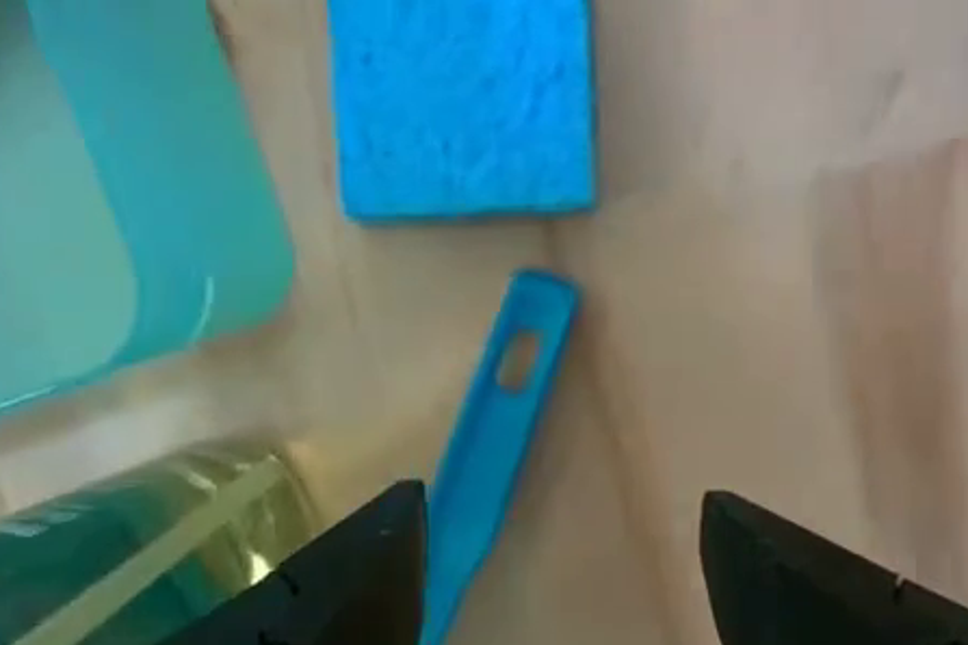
<question>For lining up with the blue brush at pixel <490, 423>, which lateral direction is correct for the gripper?</question>
<answer>Left.</answer>
<question>As seen from the wrist camera, should the green tray at pixel <48, 241> be pushed left or right so that it lines up with the gripper?</question>
<answer>Right.</answer>
<question>Which vertical image direction gets the gripper out of the way of the green tray at pixel <48, 241>?</question>
<answer>Down.</answer>
<question>If the robot moves its gripper to the left, does the gripper head toward the blue sponge at pixel <462, 104>?</question>
<answer>Yes.</answer>
<question>Tell me whether the blue sponge at pixel <462, 104> needs to go down or up in the image to reach the green tray at pixel <48, 241>.</question>
<answer>Down.</answer>
